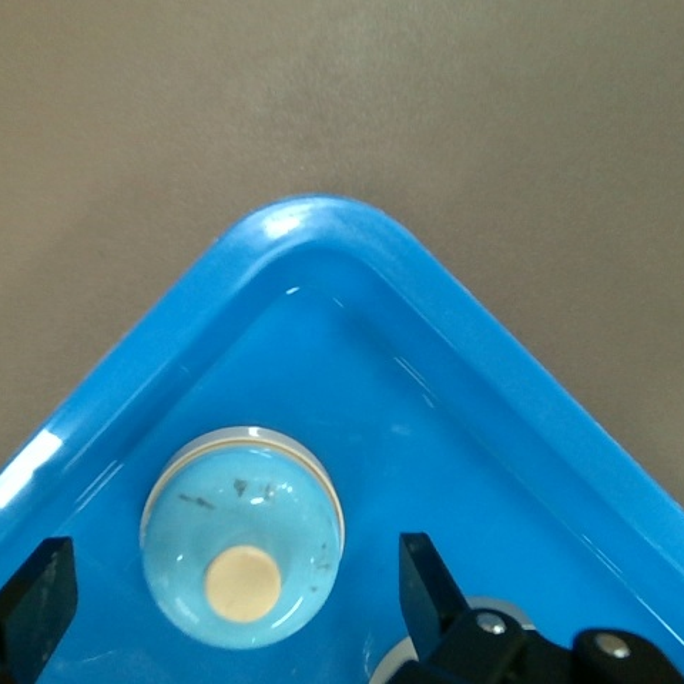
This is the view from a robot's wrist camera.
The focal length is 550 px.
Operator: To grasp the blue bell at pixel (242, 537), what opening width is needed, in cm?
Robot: 5.8 centimeters
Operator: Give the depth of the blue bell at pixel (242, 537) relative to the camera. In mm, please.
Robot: 149 millimeters
